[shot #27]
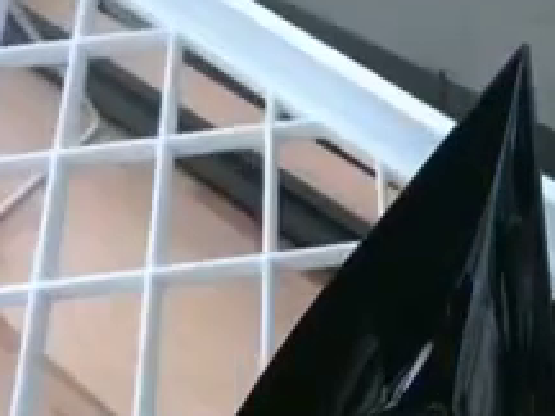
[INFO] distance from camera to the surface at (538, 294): 11.7 cm
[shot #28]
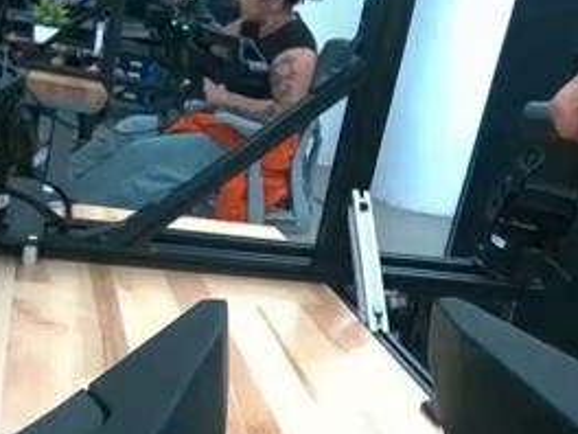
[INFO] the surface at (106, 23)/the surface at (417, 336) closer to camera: the surface at (417, 336)
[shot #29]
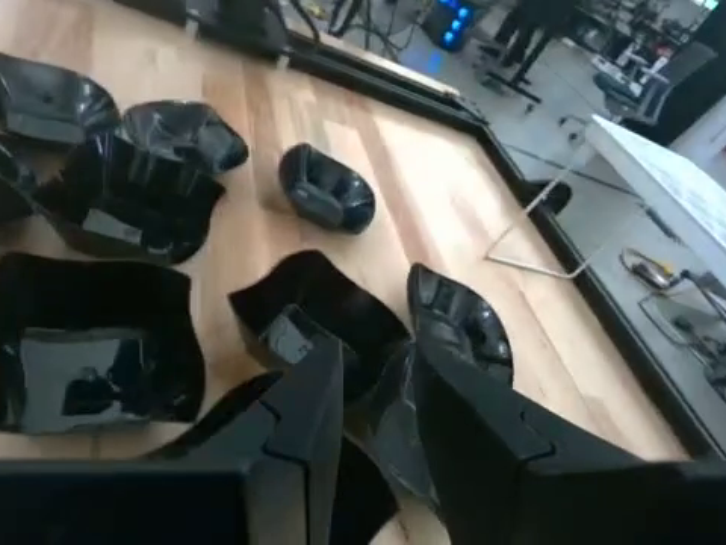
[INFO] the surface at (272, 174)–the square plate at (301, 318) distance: 16.4 cm
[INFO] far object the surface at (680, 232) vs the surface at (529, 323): the surface at (529, 323)
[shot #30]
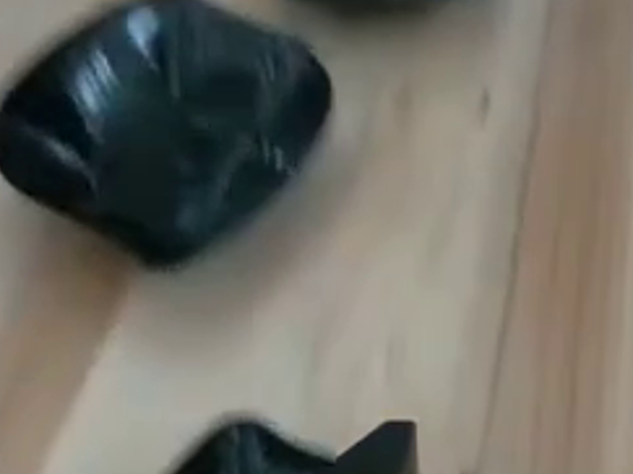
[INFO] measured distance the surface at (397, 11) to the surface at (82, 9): 10.5 cm
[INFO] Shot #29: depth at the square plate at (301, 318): 31.0 cm
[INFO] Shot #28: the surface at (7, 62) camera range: 59.9 cm
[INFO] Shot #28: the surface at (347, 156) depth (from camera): 72.7 cm
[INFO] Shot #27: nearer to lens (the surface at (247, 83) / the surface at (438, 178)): the surface at (438, 178)
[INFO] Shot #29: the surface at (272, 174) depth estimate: 42.3 cm
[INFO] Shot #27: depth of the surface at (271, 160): 19.9 cm
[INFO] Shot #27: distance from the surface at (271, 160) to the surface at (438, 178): 7.3 cm
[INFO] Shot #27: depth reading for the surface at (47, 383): 35.6 cm
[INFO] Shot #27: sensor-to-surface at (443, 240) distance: 13.1 cm
